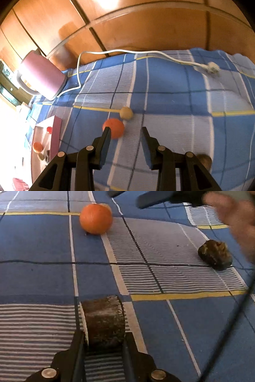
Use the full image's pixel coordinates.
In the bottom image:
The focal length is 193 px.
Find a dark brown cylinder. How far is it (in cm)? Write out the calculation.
Location: (103, 320)
Opposite edges: (84, 329), (125, 321)
Size in the image = √((125 - 84)² + (329 - 321)²) = 42 px
Real size ≈ 2.4 cm
Depth = focal length × real size / size in the image = 193 × 2.4 / 42 = 11.0 cm
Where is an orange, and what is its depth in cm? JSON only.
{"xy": [95, 218], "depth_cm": 20.5}
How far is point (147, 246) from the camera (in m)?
0.224
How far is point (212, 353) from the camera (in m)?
0.128
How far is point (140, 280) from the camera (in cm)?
18.0
